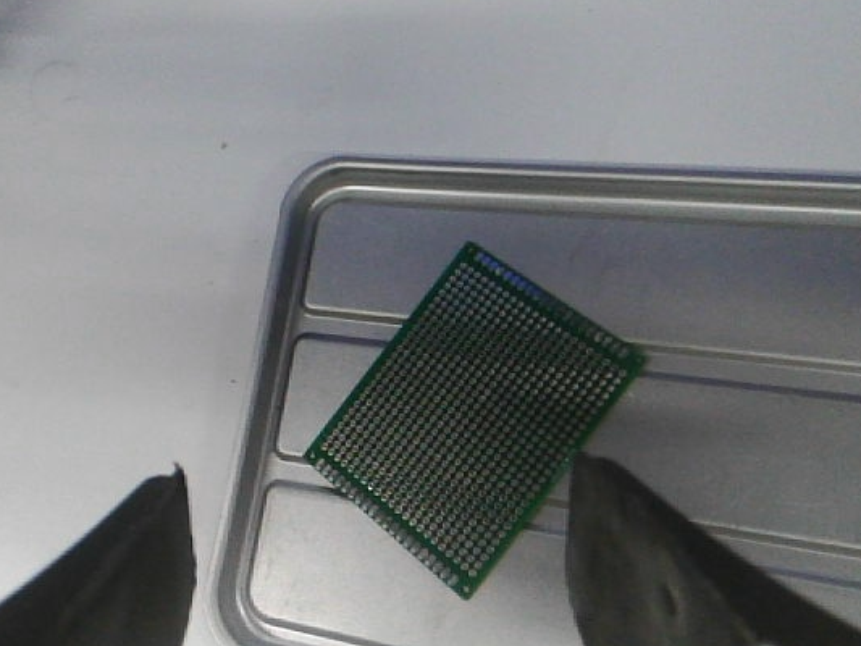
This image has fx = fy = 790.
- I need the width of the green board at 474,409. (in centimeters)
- 8.1 cm or so.
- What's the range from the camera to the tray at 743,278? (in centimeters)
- It's roughly 21.5 cm from the lens.
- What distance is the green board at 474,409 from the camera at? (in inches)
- 8.8 in, roughly.
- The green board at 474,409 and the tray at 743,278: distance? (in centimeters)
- 8.0 cm
